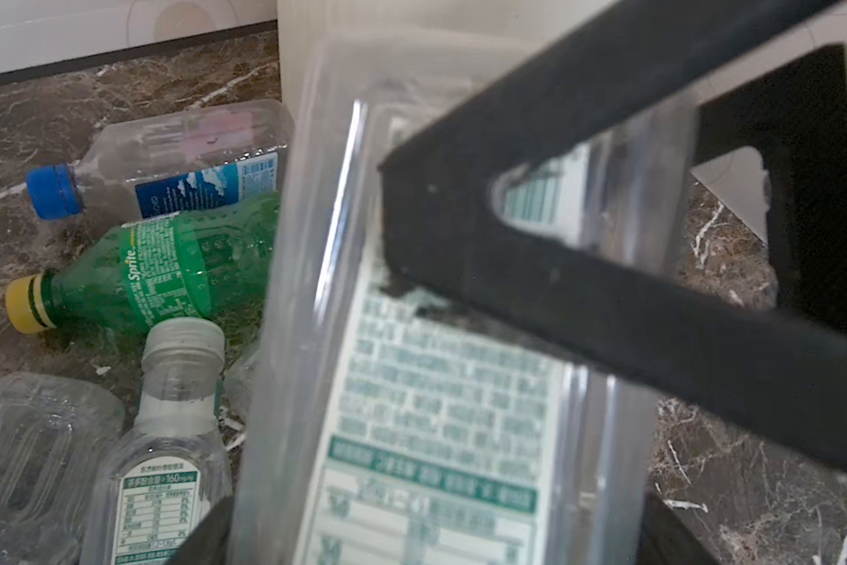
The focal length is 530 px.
The green-and-white label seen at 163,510 and the green bottle differ in distance from the gripper's fingertips, and the closer object is the green-and-white label.
The way the yellow cap seen at 21,300 must go, vertically in the frame, to land at the green-and-white label is down.
In the image, the sideways direction away from the yellow cap seen at 21,300 for the gripper is right.
